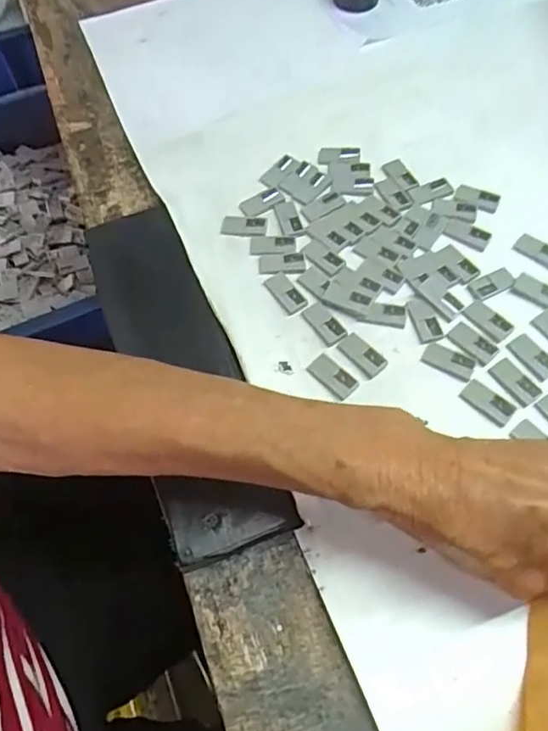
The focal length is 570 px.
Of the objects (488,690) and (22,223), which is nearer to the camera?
(488,690)

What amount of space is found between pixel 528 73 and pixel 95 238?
1.129ft

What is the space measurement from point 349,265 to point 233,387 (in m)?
0.14

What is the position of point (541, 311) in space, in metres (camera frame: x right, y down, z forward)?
(0.156, -0.031, 0.330)

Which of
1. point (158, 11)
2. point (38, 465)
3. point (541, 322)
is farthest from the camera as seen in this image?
point (158, 11)

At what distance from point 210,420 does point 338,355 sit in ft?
0.38

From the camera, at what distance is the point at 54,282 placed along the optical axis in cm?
53.4

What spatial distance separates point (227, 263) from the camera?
13.73 inches

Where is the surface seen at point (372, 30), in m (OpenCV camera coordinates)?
(0.079, -0.268, 0.449)

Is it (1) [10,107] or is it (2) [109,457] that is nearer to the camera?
(2) [109,457]

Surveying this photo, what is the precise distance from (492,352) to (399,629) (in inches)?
6.13

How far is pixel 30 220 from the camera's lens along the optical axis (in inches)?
22.28

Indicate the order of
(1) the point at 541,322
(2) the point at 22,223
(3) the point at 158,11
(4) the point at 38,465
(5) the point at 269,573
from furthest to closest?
(2) the point at 22,223 → (3) the point at 158,11 → (1) the point at 541,322 → (5) the point at 269,573 → (4) the point at 38,465

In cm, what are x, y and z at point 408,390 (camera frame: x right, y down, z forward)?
(7.3, 1.4, 30.9)

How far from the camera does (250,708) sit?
24.7cm

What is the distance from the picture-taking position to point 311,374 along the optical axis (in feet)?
1.03

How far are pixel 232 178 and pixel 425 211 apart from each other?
13.2cm

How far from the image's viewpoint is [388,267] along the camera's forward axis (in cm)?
34.6

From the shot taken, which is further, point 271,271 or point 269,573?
point 271,271

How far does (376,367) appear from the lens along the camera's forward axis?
315 millimetres

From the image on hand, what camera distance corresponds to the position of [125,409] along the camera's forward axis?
23.0 centimetres

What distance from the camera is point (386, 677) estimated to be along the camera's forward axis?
0.25 meters

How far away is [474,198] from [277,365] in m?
0.18
